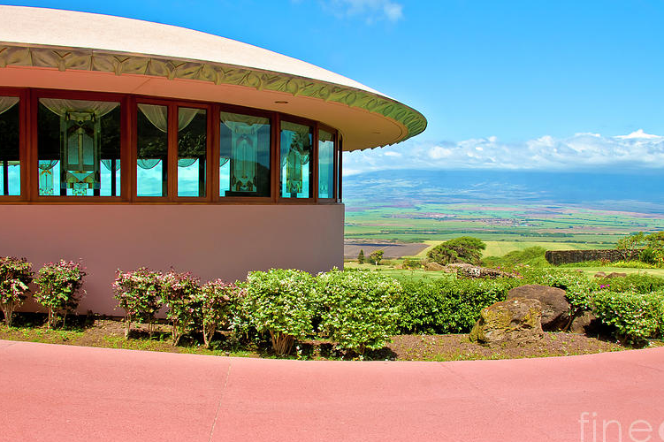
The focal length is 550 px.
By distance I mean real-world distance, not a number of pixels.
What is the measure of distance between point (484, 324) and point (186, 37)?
243 inches

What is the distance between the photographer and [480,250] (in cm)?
3307

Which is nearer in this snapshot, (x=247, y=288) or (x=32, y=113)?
(x=247, y=288)

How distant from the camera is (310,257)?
10.2 meters

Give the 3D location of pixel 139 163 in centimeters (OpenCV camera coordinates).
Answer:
(-283, -85, 821)

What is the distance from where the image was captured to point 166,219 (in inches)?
324

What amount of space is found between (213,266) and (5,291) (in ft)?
9.10

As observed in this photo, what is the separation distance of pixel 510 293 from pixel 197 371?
17.5ft

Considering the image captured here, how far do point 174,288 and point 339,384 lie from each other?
239 centimetres

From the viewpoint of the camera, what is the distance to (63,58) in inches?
247

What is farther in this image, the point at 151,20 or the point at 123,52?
the point at 151,20

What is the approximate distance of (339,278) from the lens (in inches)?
266

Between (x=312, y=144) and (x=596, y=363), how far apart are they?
6164mm

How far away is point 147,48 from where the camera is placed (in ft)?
22.9

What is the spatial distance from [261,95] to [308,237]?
3007 mm

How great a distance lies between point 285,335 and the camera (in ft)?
21.2

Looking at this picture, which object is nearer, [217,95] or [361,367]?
[361,367]

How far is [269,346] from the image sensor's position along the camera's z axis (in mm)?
6830

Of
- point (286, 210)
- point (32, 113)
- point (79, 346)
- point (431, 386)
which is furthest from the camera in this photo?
point (286, 210)

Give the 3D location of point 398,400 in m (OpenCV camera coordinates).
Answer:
(0.61, 1.63, 4.98)

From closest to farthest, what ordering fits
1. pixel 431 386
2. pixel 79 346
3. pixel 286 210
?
1. pixel 431 386
2. pixel 79 346
3. pixel 286 210

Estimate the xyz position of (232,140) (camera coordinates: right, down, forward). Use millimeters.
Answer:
(-1595, -1291, 8903)

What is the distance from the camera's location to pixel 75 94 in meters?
7.90
